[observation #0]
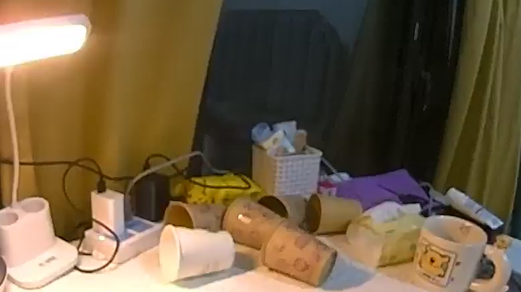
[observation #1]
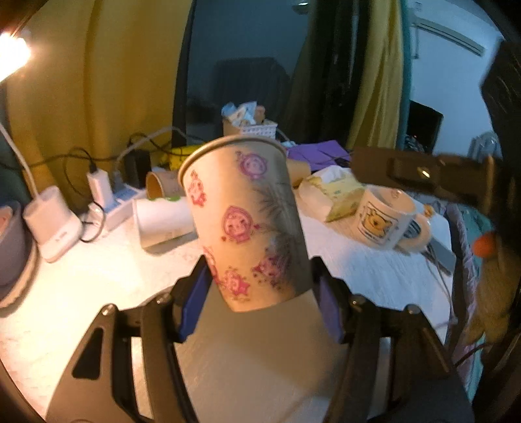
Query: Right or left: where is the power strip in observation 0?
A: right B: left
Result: B
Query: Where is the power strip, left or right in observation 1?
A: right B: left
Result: B
